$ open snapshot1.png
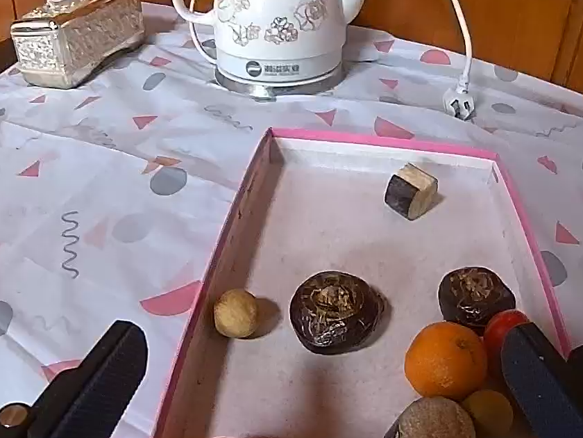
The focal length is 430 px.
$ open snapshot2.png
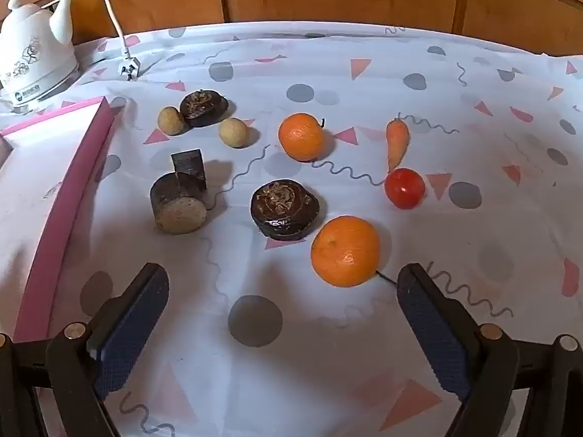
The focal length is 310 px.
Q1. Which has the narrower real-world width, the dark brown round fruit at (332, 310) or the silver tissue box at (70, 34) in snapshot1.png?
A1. the dark brown round fruit

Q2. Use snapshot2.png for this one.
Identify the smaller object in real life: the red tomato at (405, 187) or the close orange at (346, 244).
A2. the red tomato

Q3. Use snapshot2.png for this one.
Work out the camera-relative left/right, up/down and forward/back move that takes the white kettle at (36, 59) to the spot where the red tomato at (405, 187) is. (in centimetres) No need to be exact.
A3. right 47 centimetres, then down 19 centimetres, then back 14 centimetres

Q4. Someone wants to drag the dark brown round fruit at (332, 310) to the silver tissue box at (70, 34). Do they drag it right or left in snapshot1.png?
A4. left

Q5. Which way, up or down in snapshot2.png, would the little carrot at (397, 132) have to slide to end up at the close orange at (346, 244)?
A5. down

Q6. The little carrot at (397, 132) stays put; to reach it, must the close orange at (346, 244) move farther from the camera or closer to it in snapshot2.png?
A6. farther

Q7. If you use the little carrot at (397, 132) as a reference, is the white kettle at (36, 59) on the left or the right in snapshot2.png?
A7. left

